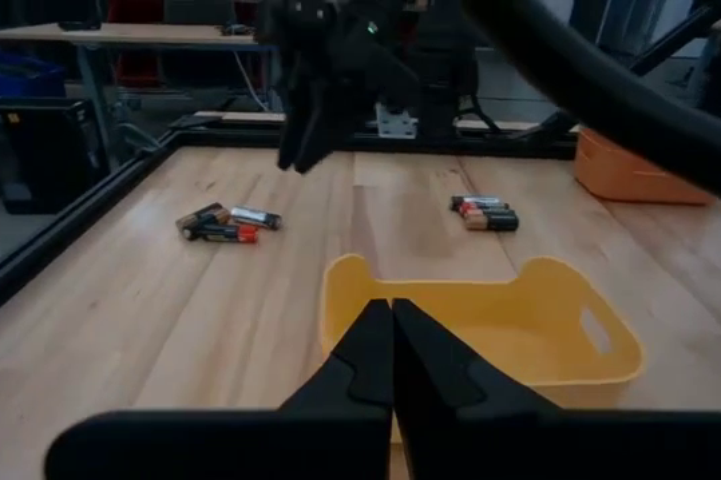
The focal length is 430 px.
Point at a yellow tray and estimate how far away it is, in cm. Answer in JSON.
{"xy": [538, 322], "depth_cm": 27.7}
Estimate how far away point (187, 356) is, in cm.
27.3
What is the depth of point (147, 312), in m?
0.31
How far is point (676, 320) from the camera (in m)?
0.31
